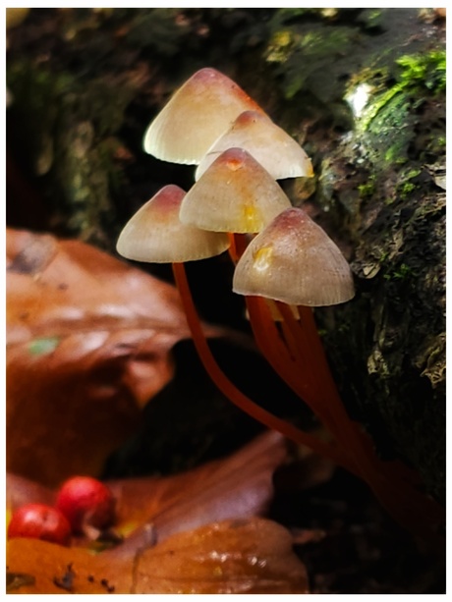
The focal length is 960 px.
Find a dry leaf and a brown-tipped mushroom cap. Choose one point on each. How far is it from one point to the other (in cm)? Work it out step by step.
Dry leaf: pixel (169, 566), depth ~ 15.6 cm
Brown-tipped mushroom cap: pixel (197, 117), depth ~ 14.7 cm
Difference in the image plane ~ 7.1 cm
Depth difference = 15.6 - 14.7 = 0.9 cm
Straight-line distance = sqrt(difference in the image plane**2 + depth difference**2) = sqrt(7.1**2 + 0.9**2) = 7.2 cm
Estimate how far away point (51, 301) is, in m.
0.188
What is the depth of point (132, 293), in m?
0.191
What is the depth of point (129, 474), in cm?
18.6
